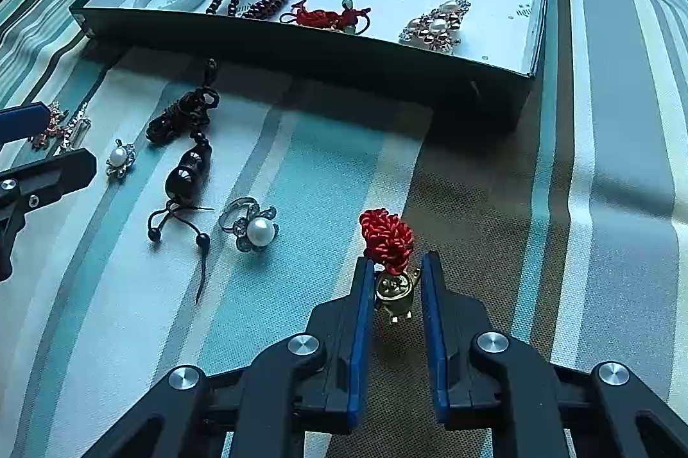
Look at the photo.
(1) If you had to point to where the striped cloth at (680, 212) is, would you point right or left of centre?
Solution: right
(2) Would you be wrong to say the striped cloth at (680, 212) is in neither the centre nor the left of the picture?
Solution: no
